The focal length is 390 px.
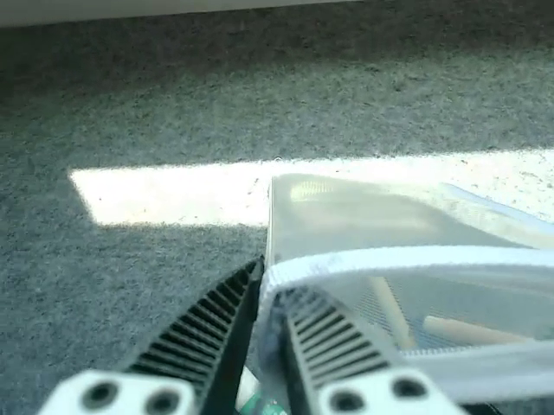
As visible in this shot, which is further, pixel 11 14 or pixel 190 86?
pixel 11 14

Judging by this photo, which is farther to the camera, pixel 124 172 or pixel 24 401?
pixel 124 172

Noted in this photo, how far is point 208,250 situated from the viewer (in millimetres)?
293

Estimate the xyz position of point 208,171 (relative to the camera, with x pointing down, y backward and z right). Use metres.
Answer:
(-0.029, -0.332, -0.059)

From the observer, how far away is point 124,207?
1.045 feet

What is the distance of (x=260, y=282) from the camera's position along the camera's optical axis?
12.4cm

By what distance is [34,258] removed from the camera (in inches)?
11.79

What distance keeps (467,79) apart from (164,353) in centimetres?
37.6

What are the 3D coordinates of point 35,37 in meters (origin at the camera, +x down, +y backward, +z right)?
(-0.193, -0.447, -0.277)

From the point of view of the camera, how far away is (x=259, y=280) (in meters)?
0.124

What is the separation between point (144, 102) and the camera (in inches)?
14.95

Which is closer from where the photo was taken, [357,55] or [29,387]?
[29,387]

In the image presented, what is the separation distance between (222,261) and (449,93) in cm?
25.6

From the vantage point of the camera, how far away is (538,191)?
11.79 inches

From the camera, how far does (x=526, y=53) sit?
38.2 cm

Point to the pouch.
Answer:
(363, 216)

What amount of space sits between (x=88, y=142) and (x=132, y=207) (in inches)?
3.49
